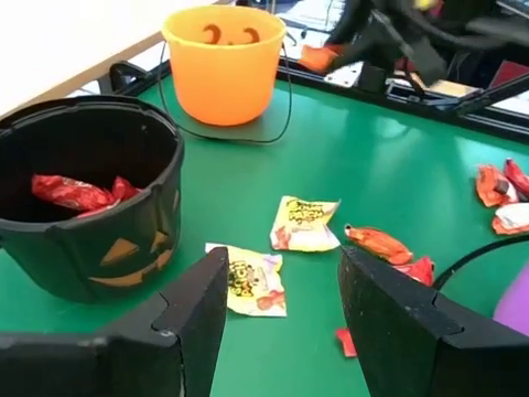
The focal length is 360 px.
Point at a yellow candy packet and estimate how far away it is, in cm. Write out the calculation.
Pixel: (256, 290)
Edges: (245, 249), (245, 314)
Span in pixels = 314 - 249 = 65 px
Physical span: about 6.3 cm
Depth = focal length * physical span / span in pixels = 360 * 6.3 / 65 = 34.9 cm
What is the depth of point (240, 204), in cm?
43.7
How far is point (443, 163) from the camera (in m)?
0.511
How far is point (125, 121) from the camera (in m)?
0.360
